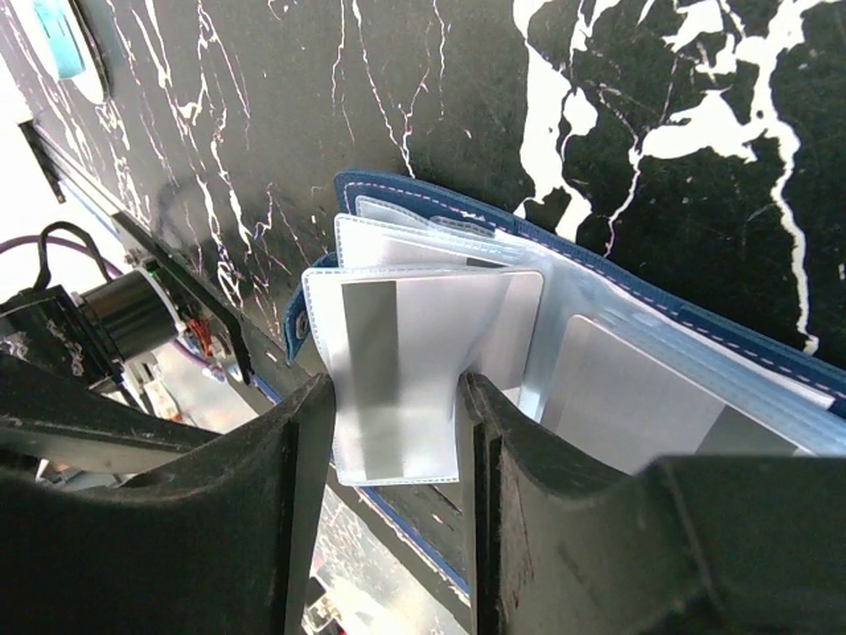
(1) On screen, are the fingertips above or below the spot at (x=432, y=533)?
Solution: above
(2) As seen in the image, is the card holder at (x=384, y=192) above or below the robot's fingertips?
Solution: above
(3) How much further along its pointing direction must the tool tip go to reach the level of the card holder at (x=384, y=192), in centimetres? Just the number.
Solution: 4.3
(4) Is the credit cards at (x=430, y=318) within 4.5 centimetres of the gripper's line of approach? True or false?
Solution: true
